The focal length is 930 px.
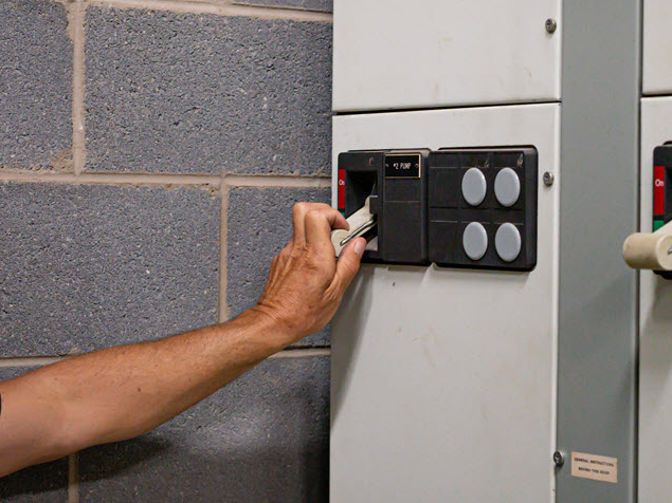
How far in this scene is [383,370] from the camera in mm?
1354

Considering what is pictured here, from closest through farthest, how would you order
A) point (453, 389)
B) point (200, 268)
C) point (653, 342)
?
point (653, 342), point (453, 389), point (200, 268)

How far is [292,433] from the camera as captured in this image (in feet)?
5.29

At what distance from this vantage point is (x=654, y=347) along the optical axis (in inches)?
42.1

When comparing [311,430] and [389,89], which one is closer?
[389,89]

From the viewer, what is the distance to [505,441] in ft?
3.98

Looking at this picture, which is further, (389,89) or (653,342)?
(389,89)

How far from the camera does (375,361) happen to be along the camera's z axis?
1366mm

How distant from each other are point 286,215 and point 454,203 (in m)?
0.42

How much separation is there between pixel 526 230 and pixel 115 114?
69 cm

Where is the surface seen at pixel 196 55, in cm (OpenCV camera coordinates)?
(-23, -32, 152)

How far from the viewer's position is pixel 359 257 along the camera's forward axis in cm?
135

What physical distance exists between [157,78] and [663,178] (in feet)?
2.70

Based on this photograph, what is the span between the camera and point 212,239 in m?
1.54

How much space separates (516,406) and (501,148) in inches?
13.1

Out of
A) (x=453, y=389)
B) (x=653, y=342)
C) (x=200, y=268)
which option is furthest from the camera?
(x=200, y=268)

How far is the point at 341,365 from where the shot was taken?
1.41 meters

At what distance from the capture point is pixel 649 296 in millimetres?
1076

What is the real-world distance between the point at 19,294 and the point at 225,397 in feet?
1.23

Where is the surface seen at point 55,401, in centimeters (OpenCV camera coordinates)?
(-40, 21, 133)

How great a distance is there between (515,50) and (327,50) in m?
0.50

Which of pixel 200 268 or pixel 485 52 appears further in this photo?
pixel 200 268

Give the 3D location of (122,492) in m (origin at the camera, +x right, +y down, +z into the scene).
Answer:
(-0.34, 0.39, 1.51)
